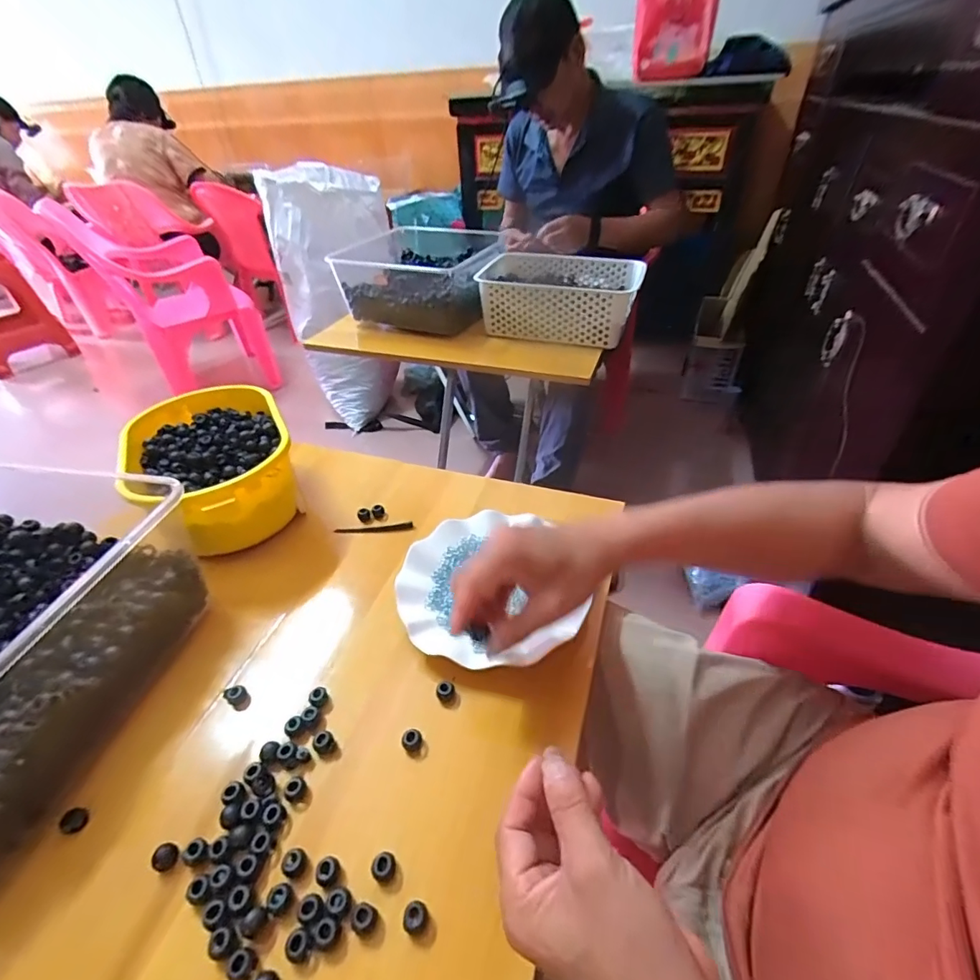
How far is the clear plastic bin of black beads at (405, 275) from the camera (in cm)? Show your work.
Edges: (329, 255), (489, 263)
True span ≈ 36.6 cm
Span in the image = √((489 - 329)² + (263 - 255)²) = 160 px
Focal length ≈ 480 px
Depth = focal length · true span / span in the image = 480 · 36.6 / 160 = 109.8 cm
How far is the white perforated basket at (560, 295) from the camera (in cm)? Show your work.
Edges: (474, 277), (639, 289)
True span ≈ 34.3 cm
Span in the image = √((639 - 474)² + (289 - 277)²) = 165 px
Depth = focal length · true span / span in the image = 480 · 34.3 / 165 = 99.8 cm
